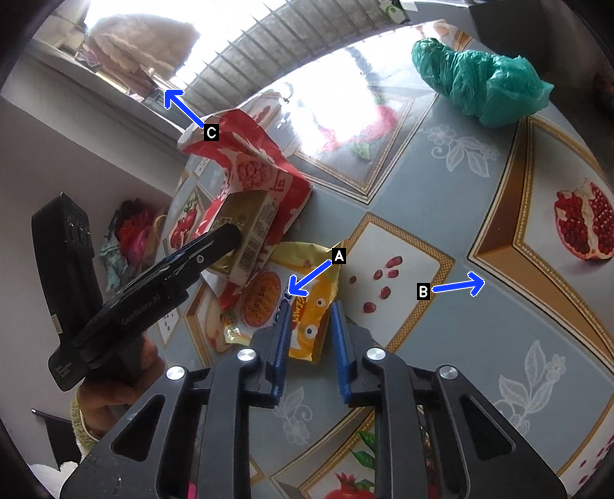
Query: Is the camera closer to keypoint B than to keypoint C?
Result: Yes.
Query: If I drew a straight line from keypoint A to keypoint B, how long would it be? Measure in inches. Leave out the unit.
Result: 4.4
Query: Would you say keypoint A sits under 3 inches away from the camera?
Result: No.
